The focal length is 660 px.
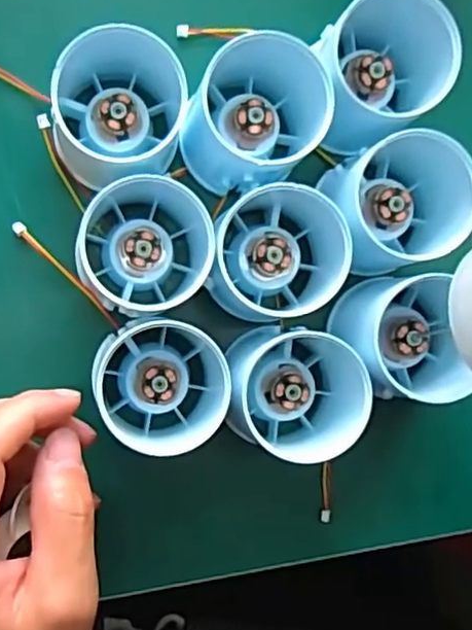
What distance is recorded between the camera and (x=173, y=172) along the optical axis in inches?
11.77

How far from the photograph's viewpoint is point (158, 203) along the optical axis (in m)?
0.290

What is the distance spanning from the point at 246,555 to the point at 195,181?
178 millimetres

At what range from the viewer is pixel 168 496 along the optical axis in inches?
12.17

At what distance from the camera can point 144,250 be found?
26.4 centimetres

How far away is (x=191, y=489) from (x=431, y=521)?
117mm

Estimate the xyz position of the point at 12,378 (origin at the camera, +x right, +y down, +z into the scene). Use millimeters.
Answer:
(-104, 30, 294)

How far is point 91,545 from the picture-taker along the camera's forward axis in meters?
0.230

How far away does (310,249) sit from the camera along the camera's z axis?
30.7 cm

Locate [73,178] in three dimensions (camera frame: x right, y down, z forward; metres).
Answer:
(-0.073, -0.060, 0.285)

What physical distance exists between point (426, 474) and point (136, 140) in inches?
8.05

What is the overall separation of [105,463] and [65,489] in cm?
6.4

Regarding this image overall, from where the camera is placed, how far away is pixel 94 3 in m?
0.305

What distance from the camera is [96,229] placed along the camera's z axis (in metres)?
0.291

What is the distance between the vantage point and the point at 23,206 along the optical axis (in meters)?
0.284

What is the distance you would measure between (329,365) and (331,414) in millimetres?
22

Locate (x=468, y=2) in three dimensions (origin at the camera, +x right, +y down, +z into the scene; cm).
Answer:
(10.8, -14.9, 33.6)
